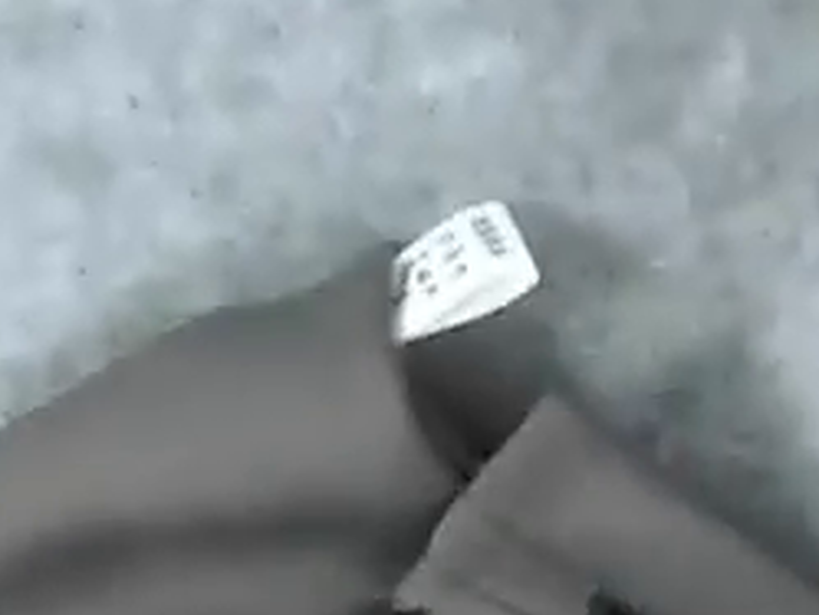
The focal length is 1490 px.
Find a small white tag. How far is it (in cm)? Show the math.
Pixel: (471, 264)
Endpoints: (395, 302), (522, 239)
Span in the image = √((522 - 395)² + (302 - 239)²) = 142 px
Actual span ≈ 1.5 cm
Distance = focal length · actual span / span in the image = 1490 · 1.5 / 142 = 15.7 cm
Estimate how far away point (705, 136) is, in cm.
14.5
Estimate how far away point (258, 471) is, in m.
0.152
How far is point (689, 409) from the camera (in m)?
0.158
